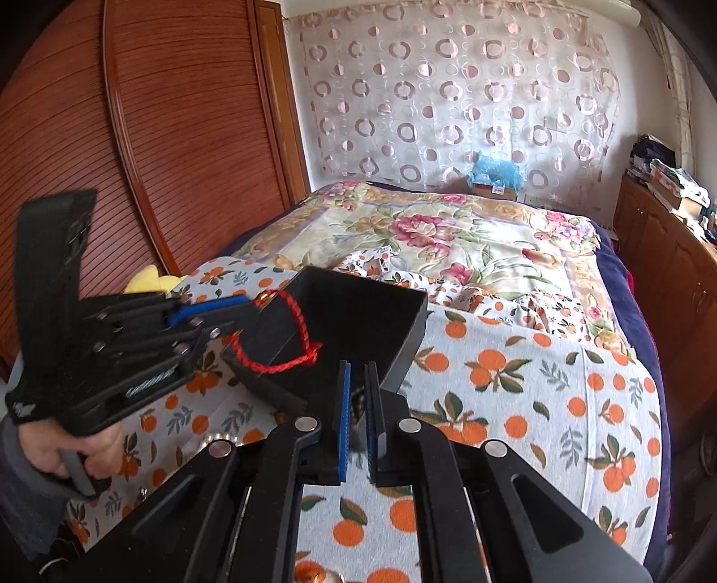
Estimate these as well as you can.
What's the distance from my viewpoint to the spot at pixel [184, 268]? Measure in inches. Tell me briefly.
33.8in, roughly.
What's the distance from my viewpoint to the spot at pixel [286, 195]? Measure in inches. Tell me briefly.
51.1in, roughly.
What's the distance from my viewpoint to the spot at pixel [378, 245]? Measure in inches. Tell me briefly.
37.4in, roughly.
